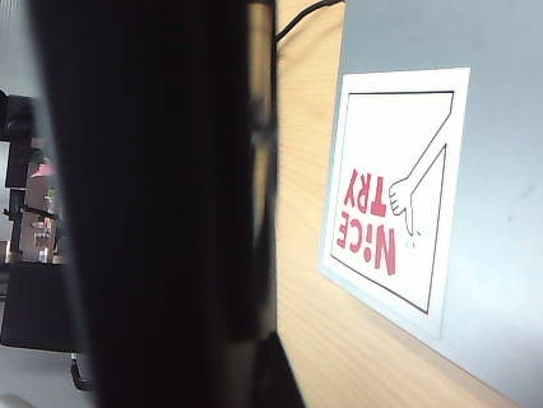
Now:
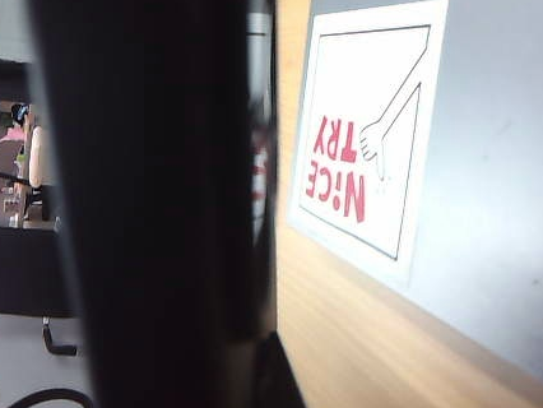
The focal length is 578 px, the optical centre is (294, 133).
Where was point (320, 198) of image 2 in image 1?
[351, 249]
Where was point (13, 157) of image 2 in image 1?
[44, 192]
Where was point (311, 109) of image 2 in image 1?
[342, 161]
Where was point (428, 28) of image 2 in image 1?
[452, 94]
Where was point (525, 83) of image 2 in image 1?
out of view
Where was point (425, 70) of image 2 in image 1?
[449, 134]
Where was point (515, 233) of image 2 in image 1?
[539, 294]
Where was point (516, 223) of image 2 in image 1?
[540, 284]
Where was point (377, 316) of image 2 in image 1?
[409, 366]
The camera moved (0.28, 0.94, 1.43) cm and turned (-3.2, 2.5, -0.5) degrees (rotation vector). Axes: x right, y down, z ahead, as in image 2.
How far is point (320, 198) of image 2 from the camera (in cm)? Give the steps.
In image 1: (351, 249)
Lens distortion: small
Without the rotation = (351, 249) rotated by (3.2, -2.5, 0.5) degrees = (324, 216)
Parallax in y = 216 - 198 = 18 px
Pixels from centre = 216 - 133 = 83 px
Depth = (focal length × move down - pixels from centre × move ahead) / parallax = (578 × 0.94 - 83 × 1.43) / 18 = (543.32 - 118.69) / 18 = 424.63 / 18 = 23.6 cm
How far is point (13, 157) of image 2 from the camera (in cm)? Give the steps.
In image 1: (44, 192)
Lens distortion: small
Without the rotation = (44, 192) rotated by (3.2, -2.5, 0.5) degrees = (14, 158)
Parallax in x = 14 - 13 = 1 px, too small to triangulate
Depth ≈ 423.0 cm
